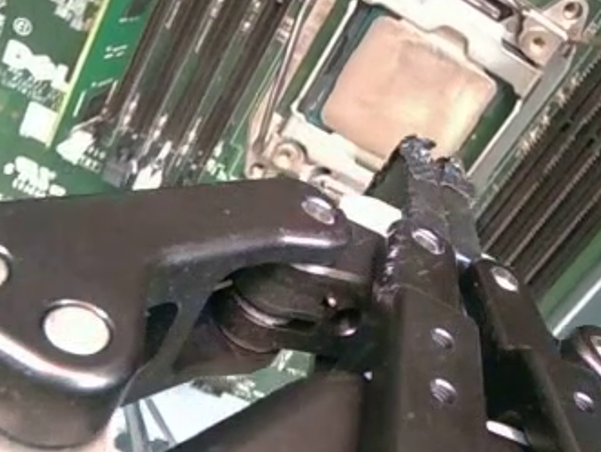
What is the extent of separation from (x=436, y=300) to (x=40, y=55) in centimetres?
17.4

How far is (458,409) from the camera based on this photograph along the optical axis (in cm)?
8.0

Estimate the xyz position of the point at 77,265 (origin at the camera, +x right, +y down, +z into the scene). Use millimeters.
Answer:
(-24, 4, 79)

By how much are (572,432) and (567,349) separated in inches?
1.37

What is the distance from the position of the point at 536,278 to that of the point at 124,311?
201 millimetres

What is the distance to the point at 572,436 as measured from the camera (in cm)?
8.1

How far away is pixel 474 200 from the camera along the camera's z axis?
238 millimetres

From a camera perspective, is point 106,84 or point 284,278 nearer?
point 284,278

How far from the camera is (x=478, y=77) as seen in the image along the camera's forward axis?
0.21 metres

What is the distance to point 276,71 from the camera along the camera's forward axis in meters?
0.22

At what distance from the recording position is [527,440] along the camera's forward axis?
0.09 m

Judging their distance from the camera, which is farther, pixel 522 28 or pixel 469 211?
pixel 522 28

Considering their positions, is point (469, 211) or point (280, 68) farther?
point (280, 68)

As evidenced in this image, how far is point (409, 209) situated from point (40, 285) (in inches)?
2.92

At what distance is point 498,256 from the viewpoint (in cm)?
24.6

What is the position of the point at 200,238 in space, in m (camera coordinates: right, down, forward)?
(-0.013, 0.002, 0.094)

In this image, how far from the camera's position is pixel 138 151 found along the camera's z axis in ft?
0.76

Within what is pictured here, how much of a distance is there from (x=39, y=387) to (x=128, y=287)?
1.6 centimetres

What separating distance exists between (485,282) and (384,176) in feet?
0.15

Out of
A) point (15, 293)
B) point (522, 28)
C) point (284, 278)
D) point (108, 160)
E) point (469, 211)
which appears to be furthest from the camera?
point (108, 160)

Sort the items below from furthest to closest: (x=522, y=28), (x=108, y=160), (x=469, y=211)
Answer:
(x=108, y=160) → (x=522, y=28) → (x=469, y=211)

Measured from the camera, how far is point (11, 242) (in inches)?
3.08

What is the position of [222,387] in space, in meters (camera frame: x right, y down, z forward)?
(-0.031, 0.065, 0.295)
